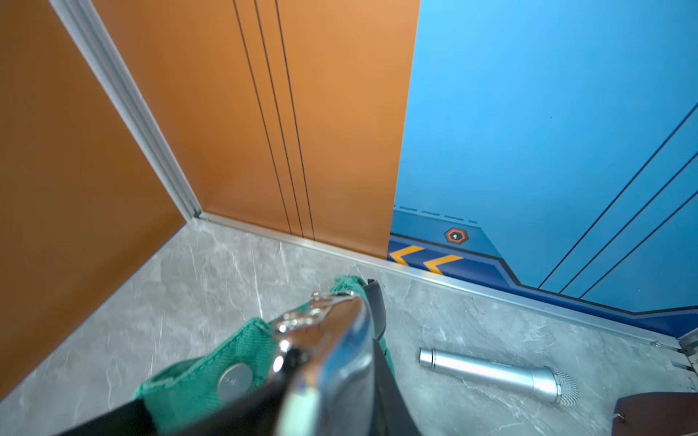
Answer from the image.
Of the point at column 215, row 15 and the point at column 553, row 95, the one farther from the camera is the point at column 215, row 15.
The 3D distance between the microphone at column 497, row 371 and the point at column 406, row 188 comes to 0.33 metres.
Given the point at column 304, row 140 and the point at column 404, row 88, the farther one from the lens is the point at column 304, row 140.
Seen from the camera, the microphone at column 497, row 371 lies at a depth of 0.40 metres.
